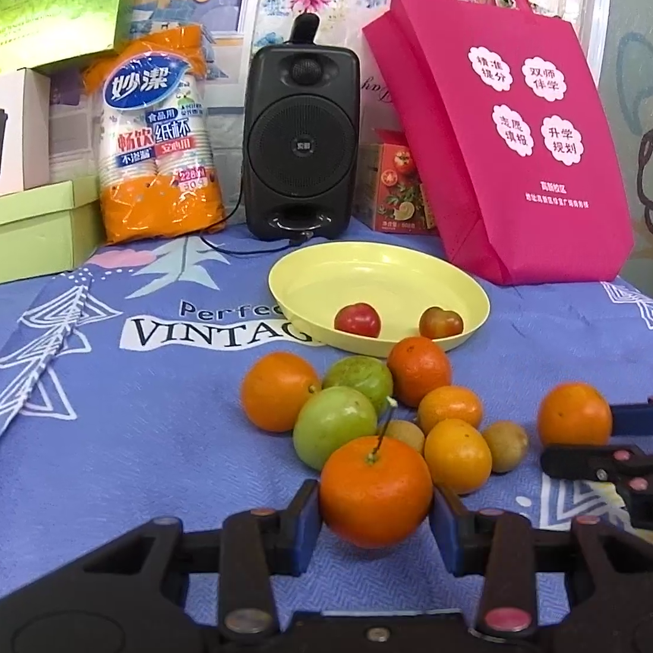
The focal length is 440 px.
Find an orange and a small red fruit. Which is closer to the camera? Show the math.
Orange: pixel (374, 494), depth ~ 13.3 cm
Small red fruit: pixel (360, 319), depth ~ 29.8 cm
Depths: 13.3 < 29.8
Closer: orange
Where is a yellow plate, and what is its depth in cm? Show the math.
Location: (311, 282)
Endpoints: (269, 282), (486, 317)
Span in the image = sqrt((486 - 269)**2 + (317 - 282)**2) = 220 px
Physical span ~ 17.7 cm
Depth = focal length * physical span / span in the image = 440 * 17.7 / 220 = 35.4 cm
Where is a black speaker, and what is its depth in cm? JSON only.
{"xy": [301, 108], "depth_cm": 40.2}
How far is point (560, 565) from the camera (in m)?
0.092
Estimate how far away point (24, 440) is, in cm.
18.4
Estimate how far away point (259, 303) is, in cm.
35.0
